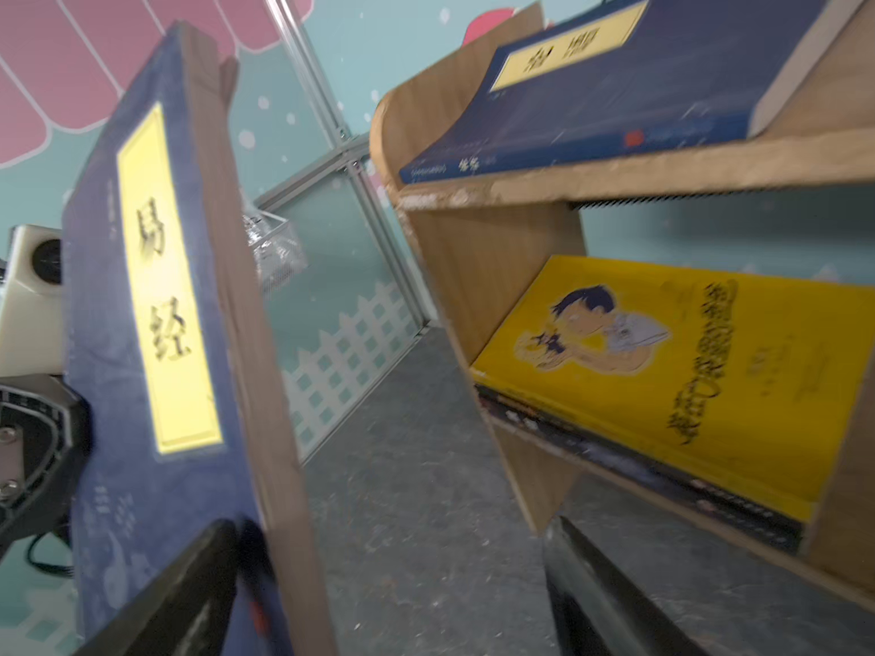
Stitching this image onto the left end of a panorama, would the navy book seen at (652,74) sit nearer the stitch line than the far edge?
yes
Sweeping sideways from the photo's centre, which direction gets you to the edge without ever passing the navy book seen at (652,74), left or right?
left
